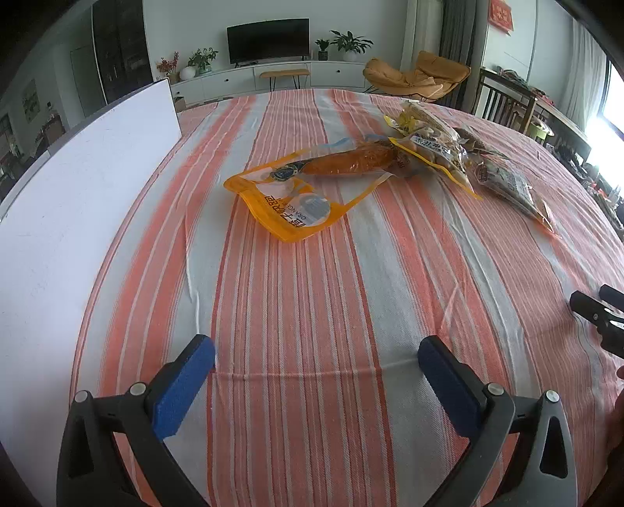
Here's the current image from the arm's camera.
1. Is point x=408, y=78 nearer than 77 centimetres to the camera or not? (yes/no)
No
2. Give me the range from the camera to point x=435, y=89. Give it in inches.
Approx. 49.7 inches
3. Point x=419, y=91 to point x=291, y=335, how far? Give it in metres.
Approx. 1.943 metres
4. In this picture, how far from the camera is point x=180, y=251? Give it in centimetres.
Approx. 15.6 centimetres
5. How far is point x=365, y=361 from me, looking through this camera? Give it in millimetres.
Approx. 114 millimetres
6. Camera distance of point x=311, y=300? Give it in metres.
Approx. 0.135 metres
